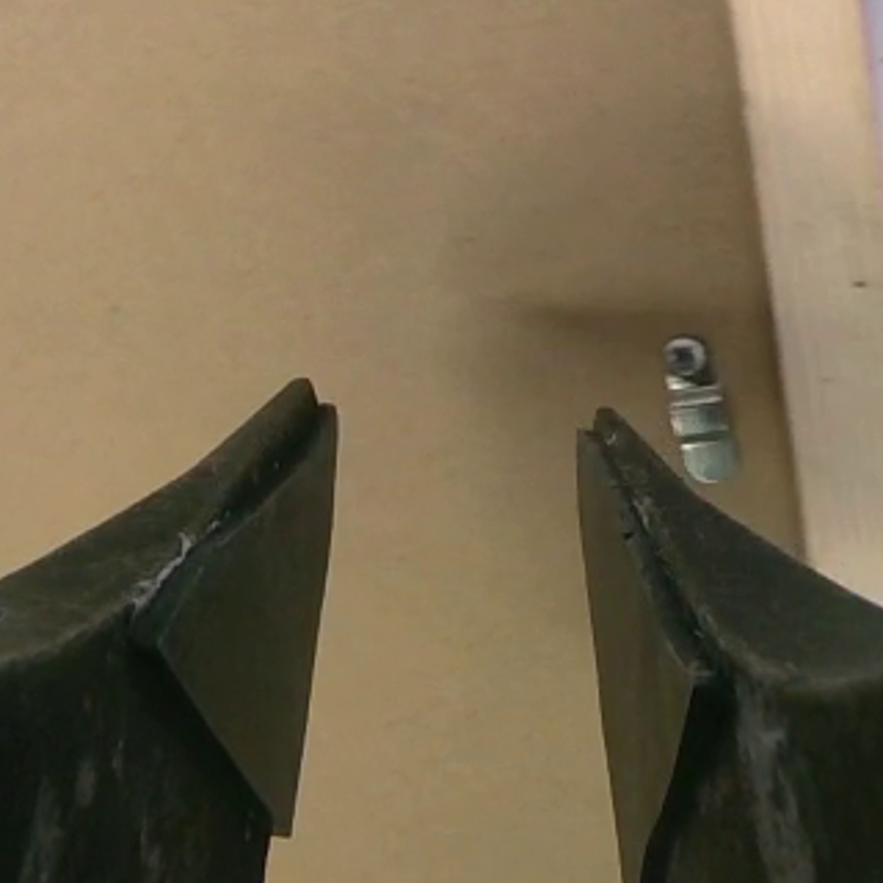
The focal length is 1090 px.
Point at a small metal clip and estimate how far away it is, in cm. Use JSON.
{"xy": [696, 398], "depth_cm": 17.4}
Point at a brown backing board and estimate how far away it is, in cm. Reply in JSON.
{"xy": [310, 59], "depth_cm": 18.2}
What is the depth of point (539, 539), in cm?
19.8
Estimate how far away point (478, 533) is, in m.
0.202
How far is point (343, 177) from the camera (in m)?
0.186
